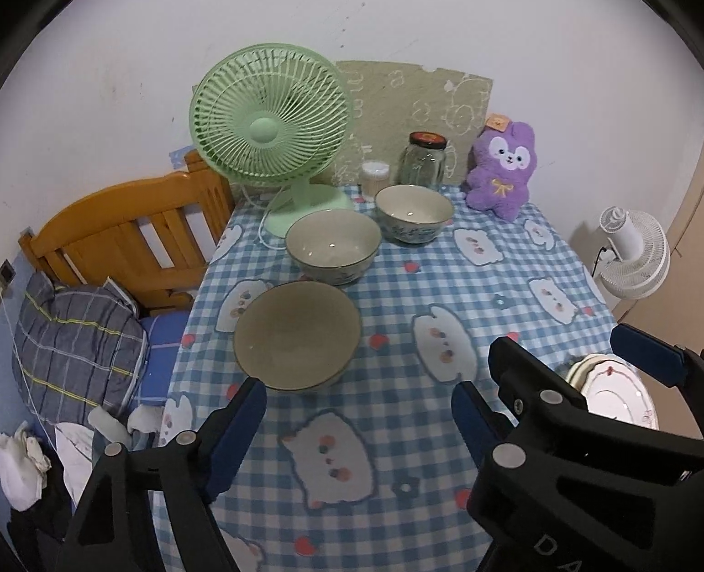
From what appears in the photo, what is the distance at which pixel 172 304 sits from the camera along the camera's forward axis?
30.91 inches

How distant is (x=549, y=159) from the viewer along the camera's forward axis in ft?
1.723

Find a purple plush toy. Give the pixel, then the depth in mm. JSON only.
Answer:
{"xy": [502, 170], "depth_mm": 463}

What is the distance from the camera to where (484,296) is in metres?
0.378

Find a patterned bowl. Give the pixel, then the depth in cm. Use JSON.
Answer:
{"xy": [333, 248], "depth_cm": 40.8}

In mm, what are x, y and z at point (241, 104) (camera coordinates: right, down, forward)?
(-129, -216, 260)

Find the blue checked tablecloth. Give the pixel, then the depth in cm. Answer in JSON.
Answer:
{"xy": [400, 307], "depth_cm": 36.8}

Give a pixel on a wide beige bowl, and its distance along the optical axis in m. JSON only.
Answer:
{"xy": [298, 337], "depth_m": 0.300}

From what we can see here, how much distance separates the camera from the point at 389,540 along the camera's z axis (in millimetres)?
179

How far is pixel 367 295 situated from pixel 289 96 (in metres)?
0.277

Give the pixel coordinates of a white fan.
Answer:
(633, 252)

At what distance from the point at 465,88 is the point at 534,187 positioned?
33.1 cm

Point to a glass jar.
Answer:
[422, 161]

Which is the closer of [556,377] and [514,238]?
[556,377]

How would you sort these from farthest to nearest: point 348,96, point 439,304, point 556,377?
point 439,304 > point 348,96 > point 556,377

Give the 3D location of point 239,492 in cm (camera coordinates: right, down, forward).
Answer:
(-11.6, 20.5, 20.9)

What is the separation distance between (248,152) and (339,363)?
0.910ft

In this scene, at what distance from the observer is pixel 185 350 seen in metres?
0.323

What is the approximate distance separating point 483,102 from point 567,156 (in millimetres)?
296

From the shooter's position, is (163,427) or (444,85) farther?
(444,85)

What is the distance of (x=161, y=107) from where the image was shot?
1.282ft

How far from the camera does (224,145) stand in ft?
0.993

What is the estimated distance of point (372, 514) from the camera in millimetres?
199
